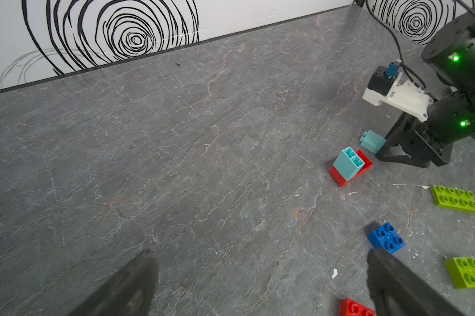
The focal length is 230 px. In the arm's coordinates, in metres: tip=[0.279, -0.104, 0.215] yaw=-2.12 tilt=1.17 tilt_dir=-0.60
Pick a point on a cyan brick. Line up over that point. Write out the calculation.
Cyan brick: pixel (348, 163)
Going straight down, the gripper lands at: (240, 304)
Error right in the image ≈ 0.144 m
Error up in the image ≈ 0.152 m
Image right, in the arm's axes = (cos(yaw), sin(yaw)) = (cos(-2.12), sin(-2.12)) = (-0.522, -0.853)
Image up, in the arm's axes = (-sin(yaw), cos(yaw)) = (0.853, -0.522)
Move = error right * image right + error up * image up = 0.144 * (-0.522, -0.853) + 0.152 * (0.853, -0.522) = (0.054, -0.202) m
New position = tip + move = (0.279, -0.104) + (0.054, -0.202) = (0.333, -0.306) m
Length of the move = sqrt(0.054^2 + (-0.202)^2) = 0.209 m
Lined up before moving (within 0.02 m)? 0.209 >= 0.02, so no
